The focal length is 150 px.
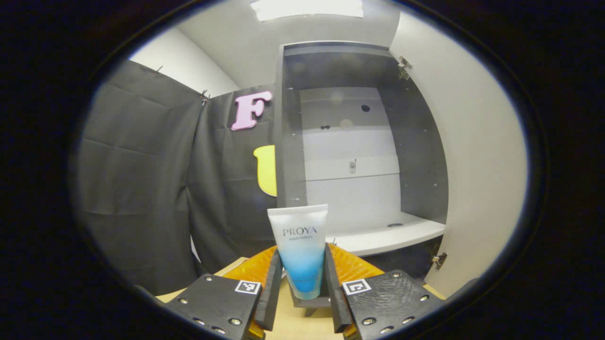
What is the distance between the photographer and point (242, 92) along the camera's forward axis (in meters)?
0.686

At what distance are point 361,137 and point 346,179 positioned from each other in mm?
155

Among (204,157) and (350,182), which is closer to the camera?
(350,182)

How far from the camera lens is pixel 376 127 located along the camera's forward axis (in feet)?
1.387

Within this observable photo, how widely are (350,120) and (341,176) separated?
201mm

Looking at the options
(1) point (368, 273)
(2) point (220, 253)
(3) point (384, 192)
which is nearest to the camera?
(1) point (368, 273)

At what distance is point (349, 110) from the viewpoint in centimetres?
43.1

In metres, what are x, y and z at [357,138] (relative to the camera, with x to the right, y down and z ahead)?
(0.169, -0.116, 0.428)

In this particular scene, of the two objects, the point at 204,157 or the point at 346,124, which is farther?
the point at 204,157

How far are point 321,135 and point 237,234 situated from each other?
638 millimetres

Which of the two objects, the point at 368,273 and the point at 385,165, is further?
the point at 385,165

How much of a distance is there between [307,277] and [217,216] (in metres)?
0.699

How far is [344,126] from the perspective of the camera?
1.412ft

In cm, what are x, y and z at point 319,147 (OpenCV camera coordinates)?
(5.3, -8.1, 43.1)

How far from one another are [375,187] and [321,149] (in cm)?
20.8

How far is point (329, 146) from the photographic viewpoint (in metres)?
0.430

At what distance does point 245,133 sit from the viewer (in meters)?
0.675

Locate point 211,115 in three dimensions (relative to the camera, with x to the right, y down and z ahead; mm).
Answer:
(-502, -361, 686)

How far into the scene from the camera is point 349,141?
1.407ft

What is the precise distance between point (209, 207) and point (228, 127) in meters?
0.471

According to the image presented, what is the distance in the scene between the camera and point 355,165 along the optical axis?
0.426m

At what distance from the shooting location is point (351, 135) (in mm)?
429

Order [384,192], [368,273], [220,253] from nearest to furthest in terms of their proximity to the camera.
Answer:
[368,273], [384,192], [220,253]
